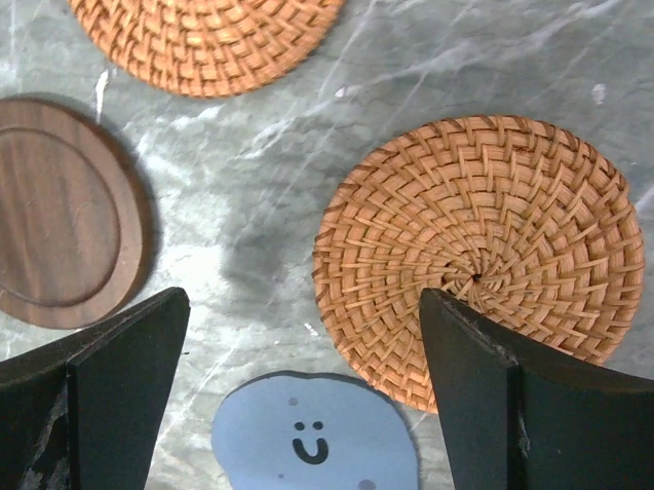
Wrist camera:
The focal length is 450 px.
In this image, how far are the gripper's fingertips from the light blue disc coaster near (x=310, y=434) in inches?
2.6
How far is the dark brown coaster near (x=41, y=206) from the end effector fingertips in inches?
4.2
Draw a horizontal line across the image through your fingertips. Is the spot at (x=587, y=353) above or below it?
below
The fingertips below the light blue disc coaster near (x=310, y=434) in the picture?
no
